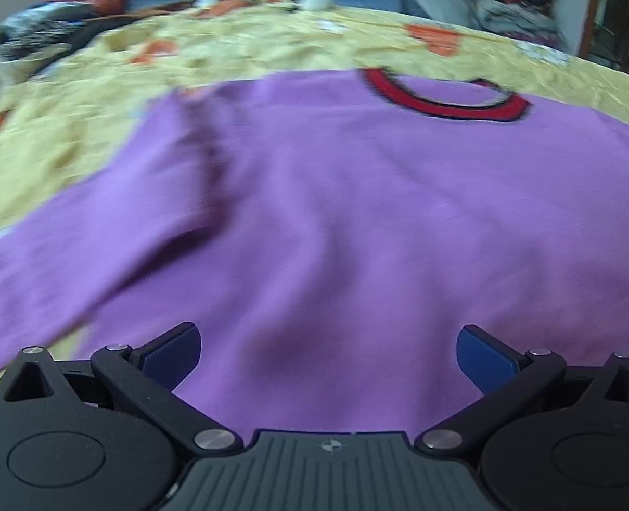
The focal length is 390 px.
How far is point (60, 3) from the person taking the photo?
2.663 ft

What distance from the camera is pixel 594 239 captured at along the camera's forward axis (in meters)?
0.202

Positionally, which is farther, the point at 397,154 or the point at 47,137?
the point at 47,137

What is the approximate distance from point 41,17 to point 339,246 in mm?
1164

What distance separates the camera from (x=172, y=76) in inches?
15.59

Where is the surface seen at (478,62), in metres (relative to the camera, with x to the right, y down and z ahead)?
(0.214, -0.252, 0.431)

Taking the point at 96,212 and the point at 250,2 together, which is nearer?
the point at 96,212

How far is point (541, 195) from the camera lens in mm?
231

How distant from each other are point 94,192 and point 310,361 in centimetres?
20.6

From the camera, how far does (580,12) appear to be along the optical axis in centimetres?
151.1

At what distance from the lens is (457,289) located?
0.620 feet

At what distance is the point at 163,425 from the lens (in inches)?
2.56

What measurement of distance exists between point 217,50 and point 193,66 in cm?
6.1

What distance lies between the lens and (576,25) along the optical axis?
1578 mm

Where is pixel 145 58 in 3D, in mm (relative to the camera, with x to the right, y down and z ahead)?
(-232, -262, 441)

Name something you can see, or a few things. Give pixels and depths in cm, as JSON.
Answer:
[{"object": "yellow bedspread", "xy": [49, 137], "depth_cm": 31.9}, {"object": "red collar", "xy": [443, 109], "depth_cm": 31.2}, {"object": "purple sweater", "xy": [387, 210], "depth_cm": 22.9}]

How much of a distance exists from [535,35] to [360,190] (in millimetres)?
1968

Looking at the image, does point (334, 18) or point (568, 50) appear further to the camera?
point (568, 50)
